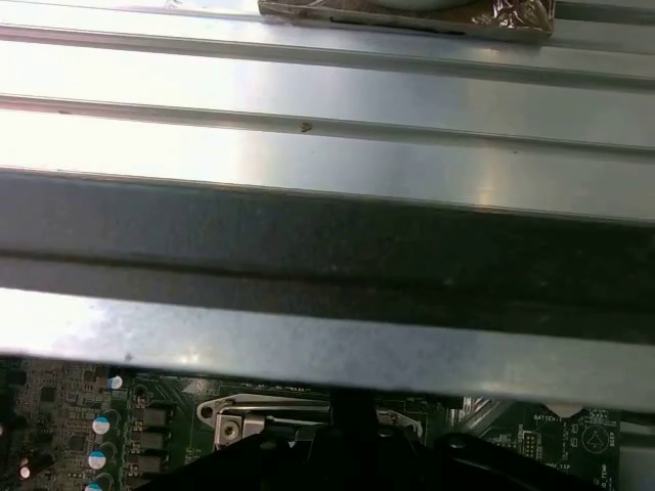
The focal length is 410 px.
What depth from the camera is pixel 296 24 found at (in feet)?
0.738

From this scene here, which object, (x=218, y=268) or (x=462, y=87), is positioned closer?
(x=218, y=268)

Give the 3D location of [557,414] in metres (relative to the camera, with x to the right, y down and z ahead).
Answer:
(0.107, 0.076, 0.185)

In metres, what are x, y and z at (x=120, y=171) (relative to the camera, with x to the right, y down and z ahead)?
(-0.111, -0.043, 0.218)

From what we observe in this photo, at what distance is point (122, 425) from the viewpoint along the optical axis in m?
0.185

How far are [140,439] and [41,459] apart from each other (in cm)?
4.3

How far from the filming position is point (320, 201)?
0.131 ft

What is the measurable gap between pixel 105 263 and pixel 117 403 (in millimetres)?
176

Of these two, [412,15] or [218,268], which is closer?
[218,268]

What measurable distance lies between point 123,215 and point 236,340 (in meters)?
0.017

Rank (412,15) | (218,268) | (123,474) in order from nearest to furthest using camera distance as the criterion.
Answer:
(218,268) < (123,474) < (412,15)

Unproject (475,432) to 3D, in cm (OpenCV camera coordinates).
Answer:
(6.9, 8.3, 18.5)

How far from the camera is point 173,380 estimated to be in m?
0.186

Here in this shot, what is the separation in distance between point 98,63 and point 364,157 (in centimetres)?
15.6

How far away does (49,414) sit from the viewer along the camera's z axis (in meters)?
0.185

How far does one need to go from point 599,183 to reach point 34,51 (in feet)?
1.044

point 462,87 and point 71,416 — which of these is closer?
point 71,416

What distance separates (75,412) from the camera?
0.185 metres

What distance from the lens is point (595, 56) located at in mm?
224

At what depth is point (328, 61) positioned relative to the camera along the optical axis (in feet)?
0.744

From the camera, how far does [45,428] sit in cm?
18.5

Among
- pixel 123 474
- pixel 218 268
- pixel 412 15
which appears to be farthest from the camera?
pixel 412 15
